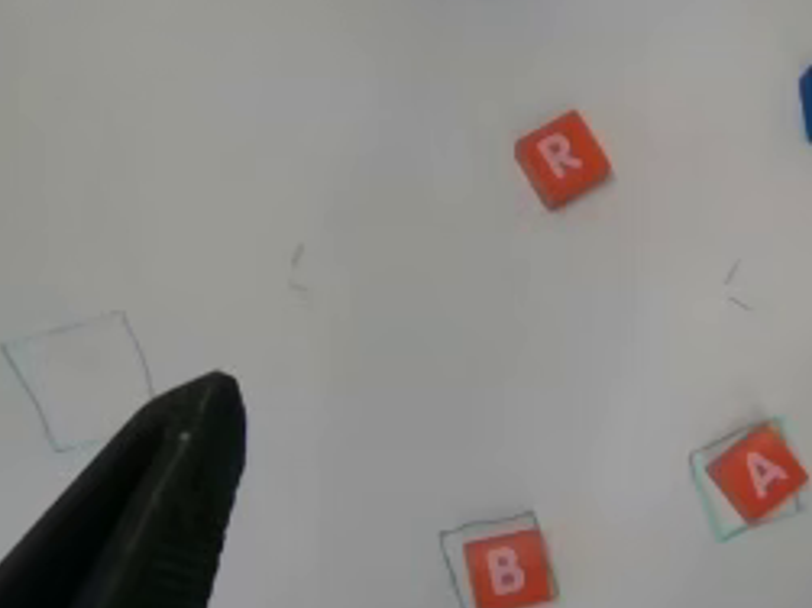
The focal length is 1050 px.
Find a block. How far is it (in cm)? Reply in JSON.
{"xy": [561, 160], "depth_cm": 43.8}
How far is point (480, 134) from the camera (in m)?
0.45
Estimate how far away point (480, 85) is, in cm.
45.4
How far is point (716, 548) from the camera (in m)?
0.44
